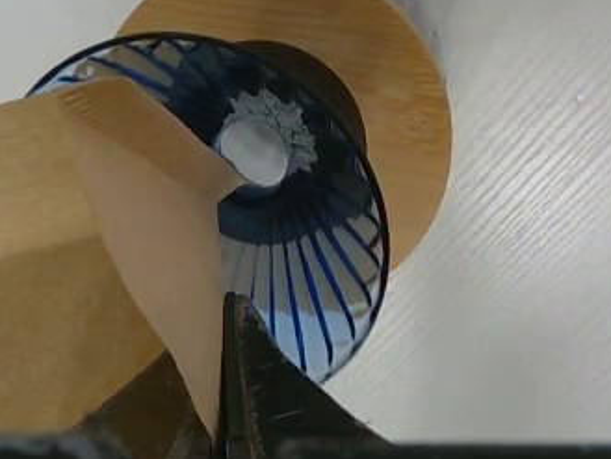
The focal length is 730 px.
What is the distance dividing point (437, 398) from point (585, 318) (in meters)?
0.08

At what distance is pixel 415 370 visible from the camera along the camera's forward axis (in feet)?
1.25

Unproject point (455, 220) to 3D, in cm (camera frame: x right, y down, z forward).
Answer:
(6.9, -0.4, 34.5)

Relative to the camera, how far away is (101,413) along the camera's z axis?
82 millimetres

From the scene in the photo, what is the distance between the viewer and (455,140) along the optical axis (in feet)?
1.09

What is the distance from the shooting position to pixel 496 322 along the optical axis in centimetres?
36.0

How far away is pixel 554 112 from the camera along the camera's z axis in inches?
12.54

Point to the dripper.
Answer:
(305, 227)

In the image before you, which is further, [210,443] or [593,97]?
[593,97]

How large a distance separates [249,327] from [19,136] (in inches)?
1.80

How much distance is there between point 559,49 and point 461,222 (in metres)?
0.09

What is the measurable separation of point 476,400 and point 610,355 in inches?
2.62

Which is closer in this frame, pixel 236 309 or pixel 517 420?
pixel 236 309

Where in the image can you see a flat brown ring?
(389,78)

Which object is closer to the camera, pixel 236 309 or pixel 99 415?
pixel 99 415

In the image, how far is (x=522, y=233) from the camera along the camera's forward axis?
34.1 centimetres

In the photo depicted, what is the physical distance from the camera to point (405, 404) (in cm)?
38.8

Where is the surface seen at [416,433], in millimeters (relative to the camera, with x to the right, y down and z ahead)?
(58, 108, 394)

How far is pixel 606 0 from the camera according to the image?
29.9 centimetres
